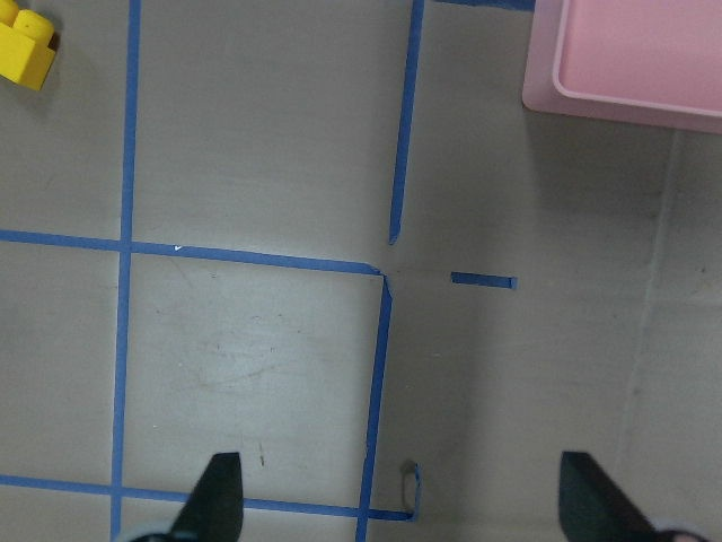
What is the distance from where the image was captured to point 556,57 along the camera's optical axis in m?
0.358

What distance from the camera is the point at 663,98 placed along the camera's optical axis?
455mm

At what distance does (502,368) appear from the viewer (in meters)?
0.490

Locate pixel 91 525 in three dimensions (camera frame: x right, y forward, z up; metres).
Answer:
(-0.266, 0.510, -0.247)

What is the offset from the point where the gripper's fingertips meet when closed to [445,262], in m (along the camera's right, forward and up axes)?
(0.061, 0.316, 0.067)

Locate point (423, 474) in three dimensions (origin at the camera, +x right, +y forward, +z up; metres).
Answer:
(0.057, 0.504, -0.194)

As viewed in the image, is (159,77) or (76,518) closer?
(159,77)

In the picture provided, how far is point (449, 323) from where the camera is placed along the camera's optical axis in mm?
484

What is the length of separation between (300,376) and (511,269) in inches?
8.62

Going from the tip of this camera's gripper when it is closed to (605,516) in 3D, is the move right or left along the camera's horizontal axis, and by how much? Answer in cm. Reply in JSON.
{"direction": "right", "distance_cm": 4.3}

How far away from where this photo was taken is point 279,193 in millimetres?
467

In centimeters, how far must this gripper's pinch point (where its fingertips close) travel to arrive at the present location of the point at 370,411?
34.3

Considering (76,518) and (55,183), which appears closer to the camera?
(55,183)

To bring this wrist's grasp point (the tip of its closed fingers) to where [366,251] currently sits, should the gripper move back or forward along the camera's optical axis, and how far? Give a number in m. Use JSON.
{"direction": "forward", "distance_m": 0.315}

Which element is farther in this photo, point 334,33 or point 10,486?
point 10,486

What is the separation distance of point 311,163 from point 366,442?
0.265 metres

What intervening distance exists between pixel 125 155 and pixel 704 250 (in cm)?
52.8

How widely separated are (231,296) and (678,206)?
41.3 cm

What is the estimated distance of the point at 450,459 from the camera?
50.2 cm

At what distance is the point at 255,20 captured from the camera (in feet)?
1.468

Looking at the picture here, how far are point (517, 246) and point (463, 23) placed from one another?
200 mm

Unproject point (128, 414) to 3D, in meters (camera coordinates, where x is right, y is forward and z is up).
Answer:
(-0.223, 0.495, -0.134)

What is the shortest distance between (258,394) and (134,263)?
0.165m

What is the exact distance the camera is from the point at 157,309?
1.578ft

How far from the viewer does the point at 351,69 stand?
17.85 inches
